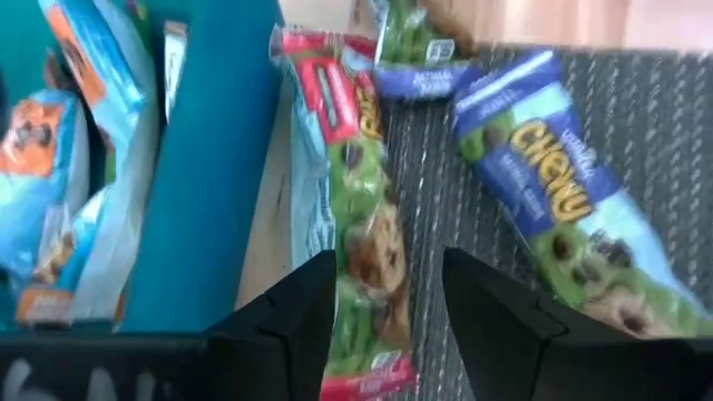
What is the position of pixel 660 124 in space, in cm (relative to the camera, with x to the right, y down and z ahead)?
(10.8, -2.9, 12.8)

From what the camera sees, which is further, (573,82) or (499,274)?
(573,82)

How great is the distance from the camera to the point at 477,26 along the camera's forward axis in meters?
0.141

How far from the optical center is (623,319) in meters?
0.103

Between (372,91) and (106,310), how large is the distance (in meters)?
0.117

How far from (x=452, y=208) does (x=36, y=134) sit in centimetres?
15.7

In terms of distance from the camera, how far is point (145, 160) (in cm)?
12.6

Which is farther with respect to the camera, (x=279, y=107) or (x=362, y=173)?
(x=279, y=107)

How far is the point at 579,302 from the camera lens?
108 mm

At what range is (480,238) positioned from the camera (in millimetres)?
130

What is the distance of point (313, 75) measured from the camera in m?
0.119

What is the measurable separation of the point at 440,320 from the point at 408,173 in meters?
0.055

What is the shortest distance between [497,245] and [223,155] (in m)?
0.100

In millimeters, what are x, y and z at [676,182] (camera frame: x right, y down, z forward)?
(111, -8, 125)

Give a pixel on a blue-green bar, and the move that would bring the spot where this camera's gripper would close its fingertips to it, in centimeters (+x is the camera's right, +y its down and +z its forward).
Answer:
(563,212), offset (5.2, -1.7, 0.0)

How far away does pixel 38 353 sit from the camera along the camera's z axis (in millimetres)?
34

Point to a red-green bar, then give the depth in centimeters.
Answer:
(362,212), 11.3 centimeters

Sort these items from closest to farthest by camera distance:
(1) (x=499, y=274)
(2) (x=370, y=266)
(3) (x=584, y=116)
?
(1) (x=499, y=274) < (2) (x=370, y=266) < (3) (x=584, y=116)

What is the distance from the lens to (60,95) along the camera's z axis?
0.448ft
